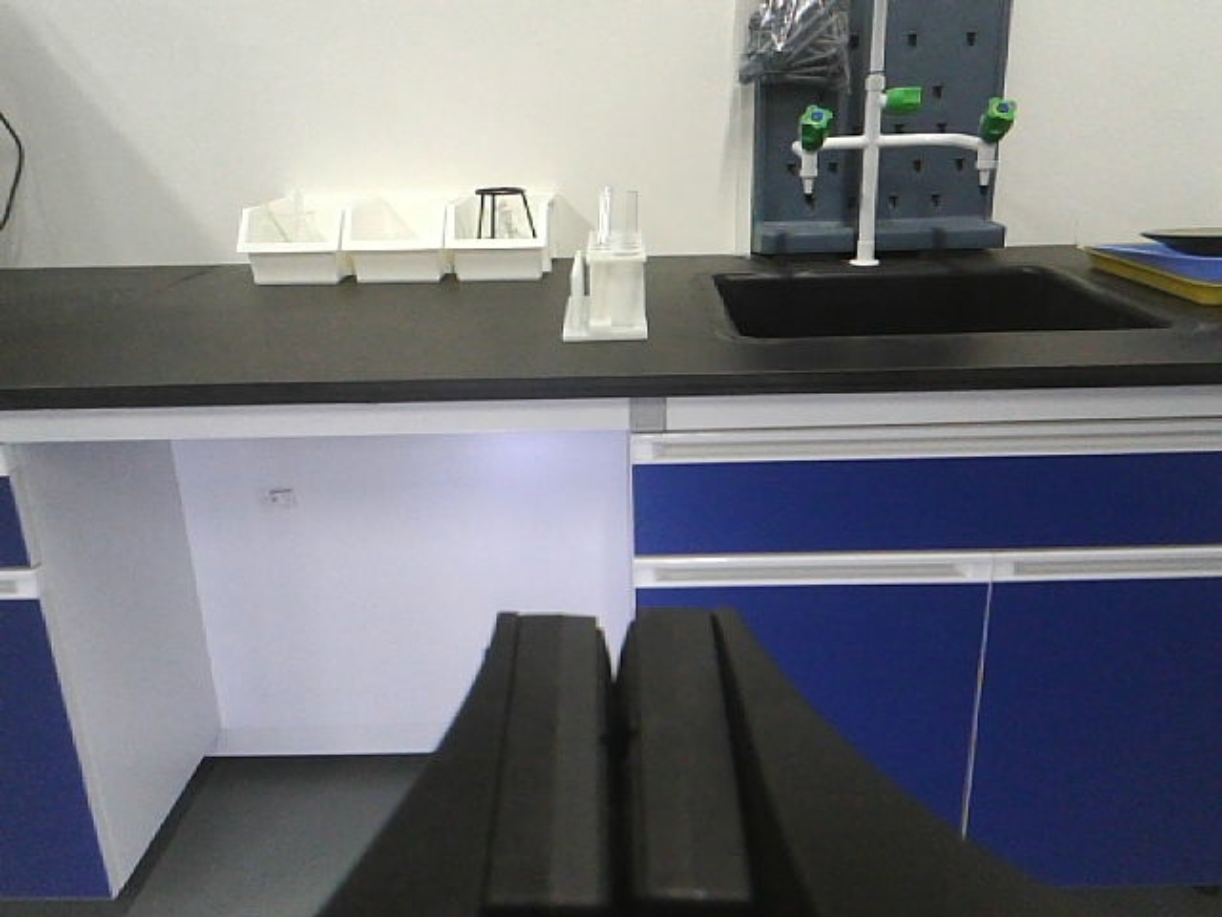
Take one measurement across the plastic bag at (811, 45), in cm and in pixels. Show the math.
Actual span ≈ 15.2 cm
Endpoints: (747, 45), (846, 45)
Span in the image = 846 - 747 = 99 px
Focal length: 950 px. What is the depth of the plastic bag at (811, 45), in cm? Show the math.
Distance = focal length * actual span / span in the image = 950 * 15.2 / 99 = 145.9 cm
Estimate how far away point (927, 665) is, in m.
1.068
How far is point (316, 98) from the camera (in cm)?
159.7
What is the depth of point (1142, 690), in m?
1.075
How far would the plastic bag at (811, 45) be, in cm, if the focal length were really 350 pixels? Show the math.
Distance = focal length * actual span / span in the image = 350 * 15.2 / 99 = 53.7 cm
